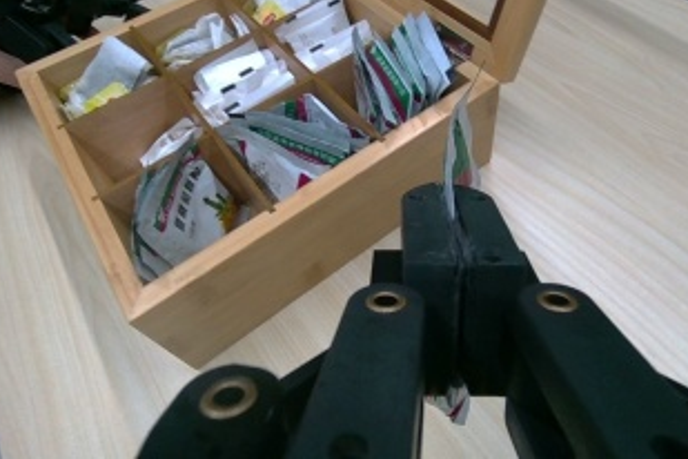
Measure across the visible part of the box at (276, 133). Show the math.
Actual span ≈ 26.6 cm
Endpoints: (88, 228), (544, 0)
Span in pixels = √((544 − 88)² + (228 − 0)²) = 510 px
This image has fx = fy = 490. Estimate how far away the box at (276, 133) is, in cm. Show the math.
Distance = focal length × actual span / span in pixels = 490 × 26.6 / 510 = 25.6 cm
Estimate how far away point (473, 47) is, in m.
0.296
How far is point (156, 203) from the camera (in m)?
0.241
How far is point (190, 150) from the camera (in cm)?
26.9
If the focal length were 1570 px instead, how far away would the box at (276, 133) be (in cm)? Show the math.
Distance = focal length × actual span / span in pixels = 1570 × 26.6 / 510 = 81.9 cm
